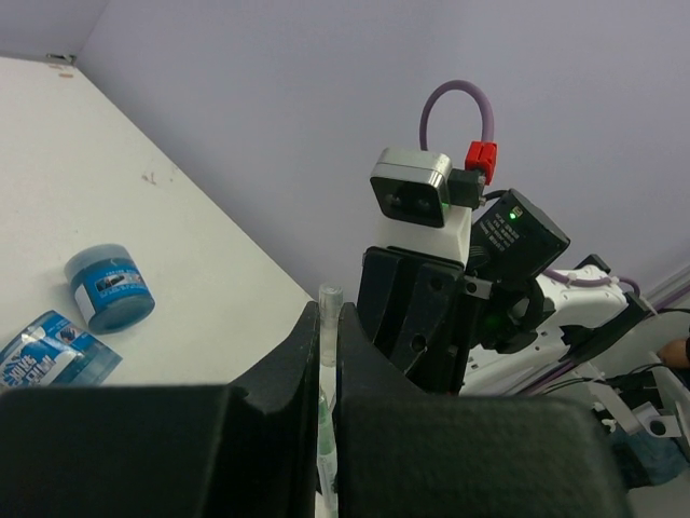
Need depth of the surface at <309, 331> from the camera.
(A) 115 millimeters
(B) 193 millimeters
A
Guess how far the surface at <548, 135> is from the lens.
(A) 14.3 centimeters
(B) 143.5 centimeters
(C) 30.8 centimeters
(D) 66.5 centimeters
D
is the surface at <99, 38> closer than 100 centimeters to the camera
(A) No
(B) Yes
B
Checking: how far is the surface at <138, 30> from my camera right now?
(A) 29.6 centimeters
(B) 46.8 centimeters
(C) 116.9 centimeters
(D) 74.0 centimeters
D
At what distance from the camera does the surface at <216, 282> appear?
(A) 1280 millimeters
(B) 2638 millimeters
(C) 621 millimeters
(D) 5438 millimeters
C
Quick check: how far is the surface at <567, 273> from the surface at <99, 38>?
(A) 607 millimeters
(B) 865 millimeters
B
